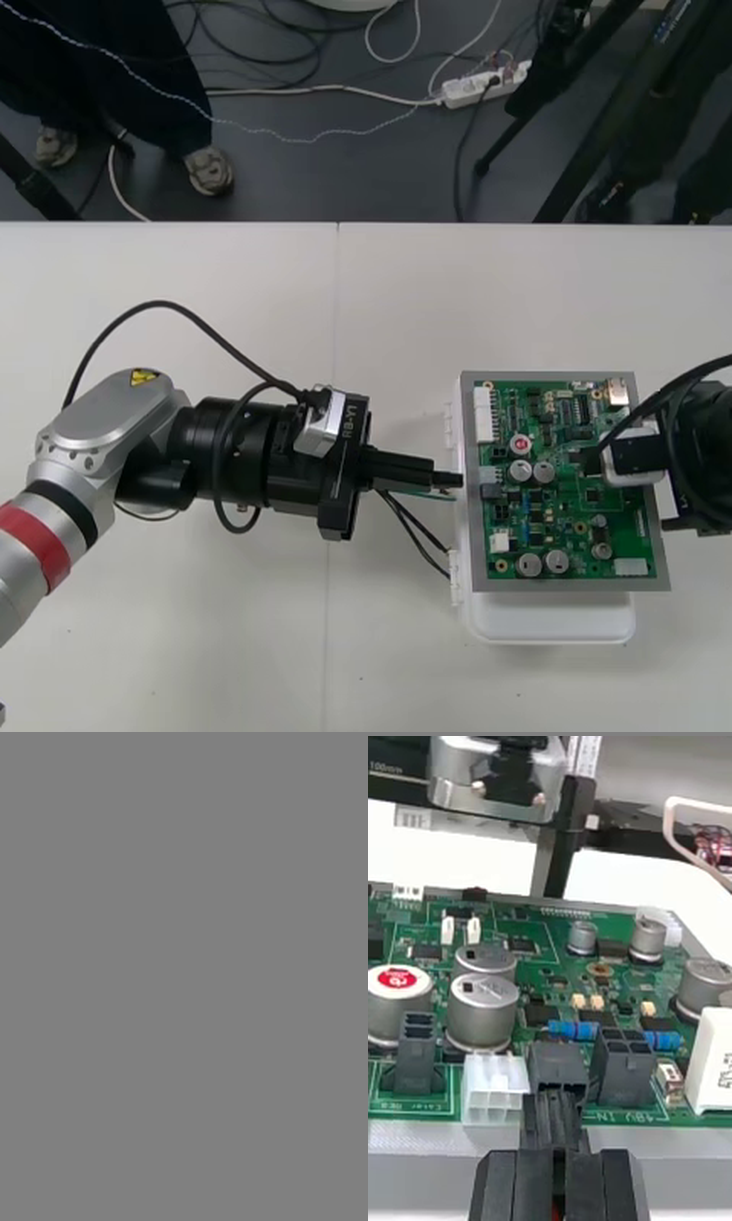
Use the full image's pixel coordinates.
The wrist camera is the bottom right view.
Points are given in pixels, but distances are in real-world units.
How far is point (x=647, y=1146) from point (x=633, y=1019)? Approx. 5.8 centimetres.
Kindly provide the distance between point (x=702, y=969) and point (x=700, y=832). Approx. 247.3 centimetres.
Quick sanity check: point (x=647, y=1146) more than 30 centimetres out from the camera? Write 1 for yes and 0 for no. 0
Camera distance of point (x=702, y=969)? Approx. 23.0 centimetres.
